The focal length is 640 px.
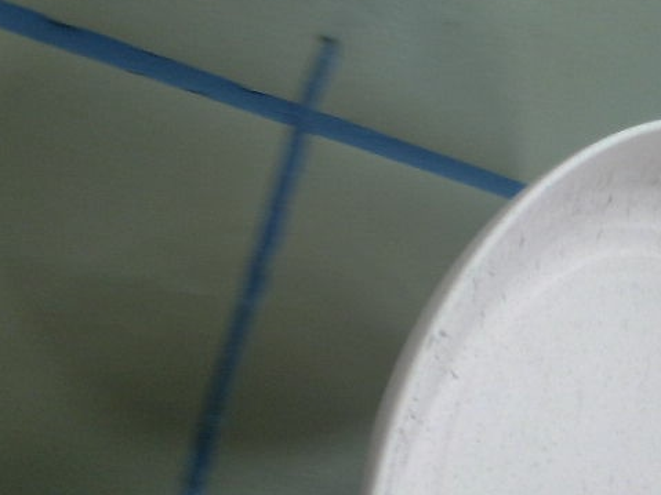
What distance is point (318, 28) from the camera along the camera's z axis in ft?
0.892

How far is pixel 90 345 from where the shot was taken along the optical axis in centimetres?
24.6

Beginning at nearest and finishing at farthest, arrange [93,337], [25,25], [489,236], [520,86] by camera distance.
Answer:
[489,236], [25,25], [93,337], [520,86]

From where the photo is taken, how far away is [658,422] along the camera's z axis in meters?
0.218

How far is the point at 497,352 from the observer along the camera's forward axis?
0.187 m

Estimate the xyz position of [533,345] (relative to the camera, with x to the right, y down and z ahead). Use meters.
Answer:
(0.060, 0.029, 0.194)

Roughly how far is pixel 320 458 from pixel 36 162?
0.576ft

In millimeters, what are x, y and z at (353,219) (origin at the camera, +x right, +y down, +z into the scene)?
(10, -12, 289)

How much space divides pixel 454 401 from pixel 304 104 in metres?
0.147

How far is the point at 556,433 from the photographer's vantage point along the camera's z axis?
0.651 ft

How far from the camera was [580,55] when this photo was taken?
0.335 m

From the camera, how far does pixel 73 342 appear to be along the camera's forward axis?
0.799 feet

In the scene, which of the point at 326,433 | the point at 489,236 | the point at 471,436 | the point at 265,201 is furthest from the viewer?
the point at 326,433

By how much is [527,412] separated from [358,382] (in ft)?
0.379

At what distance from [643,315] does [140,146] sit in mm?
190

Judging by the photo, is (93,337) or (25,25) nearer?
(25,25)

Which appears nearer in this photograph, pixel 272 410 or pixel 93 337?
pixel 93 337

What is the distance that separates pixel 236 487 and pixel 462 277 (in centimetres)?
16.9

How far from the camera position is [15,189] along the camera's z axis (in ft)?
0.753

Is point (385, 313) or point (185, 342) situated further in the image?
point (385, 313)

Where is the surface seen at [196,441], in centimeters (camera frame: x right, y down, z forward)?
(-5.6, 8.1, 26.8)

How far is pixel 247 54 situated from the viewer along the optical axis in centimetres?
26.0

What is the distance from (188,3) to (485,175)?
6.31 inches
